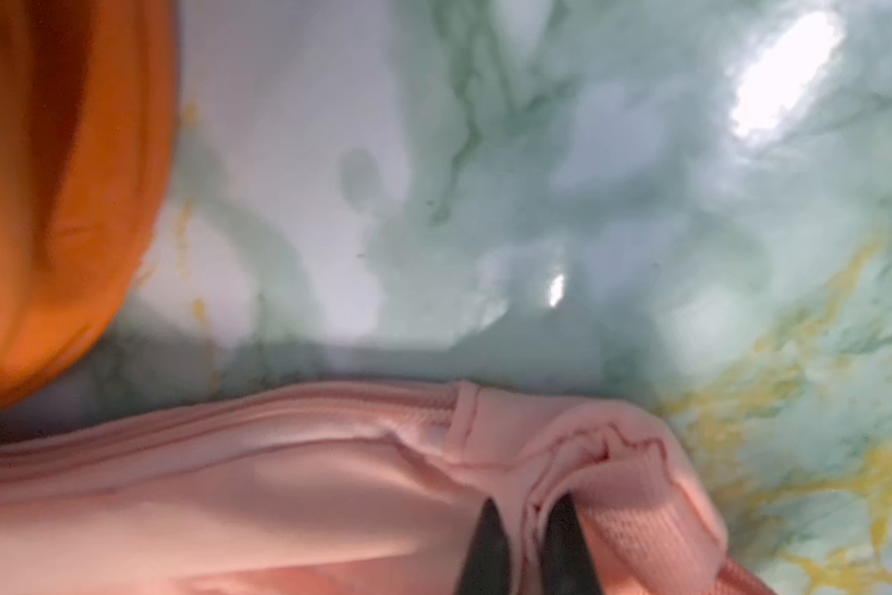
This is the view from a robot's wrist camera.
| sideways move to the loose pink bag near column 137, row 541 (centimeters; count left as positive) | 7 |
